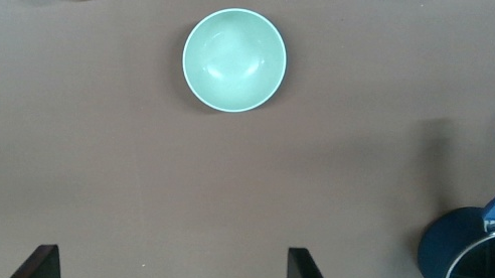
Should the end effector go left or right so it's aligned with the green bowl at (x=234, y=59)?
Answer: Right.
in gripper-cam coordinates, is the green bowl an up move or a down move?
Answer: Up.
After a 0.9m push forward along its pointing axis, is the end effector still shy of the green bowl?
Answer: No.
